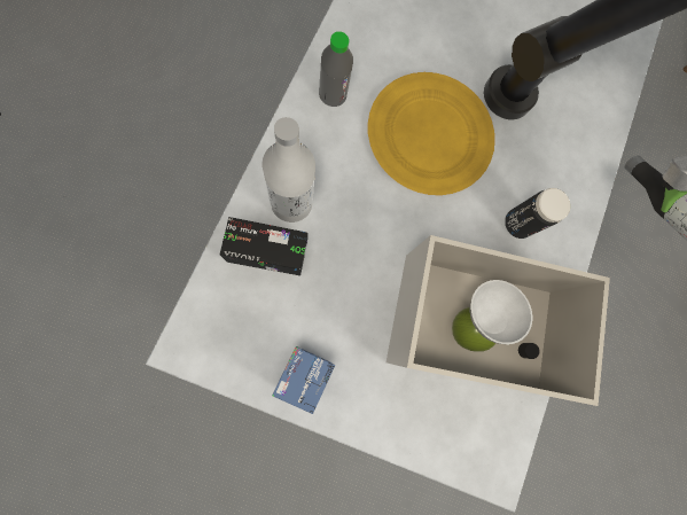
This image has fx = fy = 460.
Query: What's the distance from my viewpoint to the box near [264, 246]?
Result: around 0.76 meters
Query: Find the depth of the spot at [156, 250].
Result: around 1.54 meters
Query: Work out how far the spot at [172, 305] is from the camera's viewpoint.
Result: around 1.52 meters
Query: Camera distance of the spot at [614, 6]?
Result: around 0.60 meters
